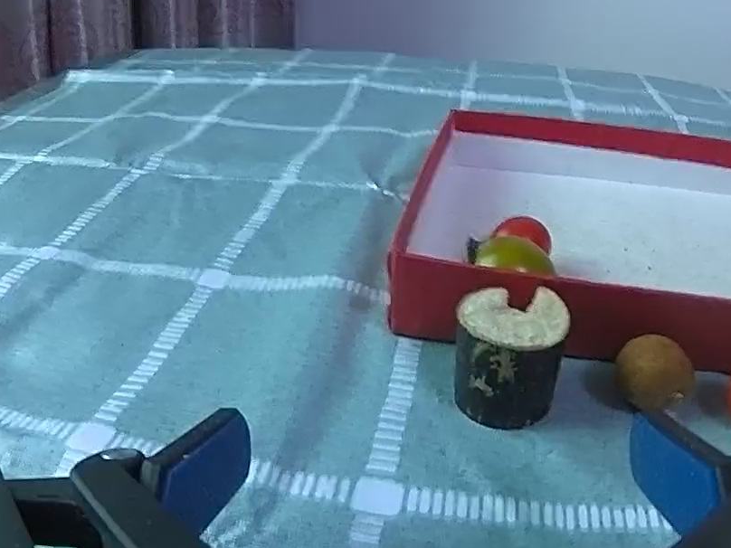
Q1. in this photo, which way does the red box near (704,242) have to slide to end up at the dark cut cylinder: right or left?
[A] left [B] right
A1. A

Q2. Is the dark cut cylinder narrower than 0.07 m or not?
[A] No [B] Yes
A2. B

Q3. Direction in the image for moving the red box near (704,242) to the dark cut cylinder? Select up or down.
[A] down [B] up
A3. A

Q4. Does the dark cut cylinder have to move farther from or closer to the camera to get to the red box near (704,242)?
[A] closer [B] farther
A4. B

